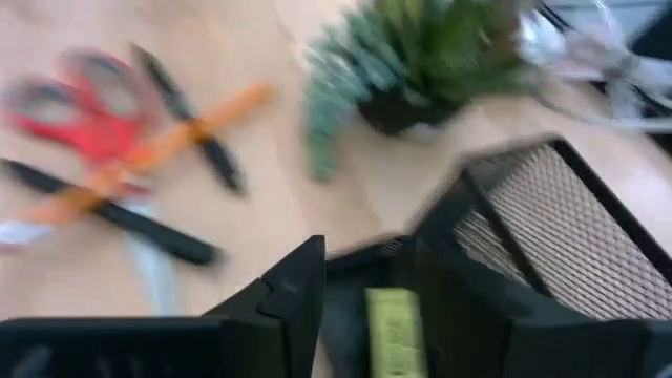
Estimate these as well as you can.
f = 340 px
> Distance of the organizer located at (566, 231) from the lens in inches?
5.3
> Distance of the point at (596, 133) from the lens in inches?
12.3
> Distance of the point at (280, 225) from the lens in inches?
8.0
> Distance of the point at (551, 162) from the lens in inches?
5.6
> Distance of the point at (134, 25) from the lens in inches?
10.5
> Distance of the point at (332, 177) from the lens in inches?
9.0
> Say how far the organizer located at (566, 231) is from the point at (25, 165). Measure in inches.
10.6
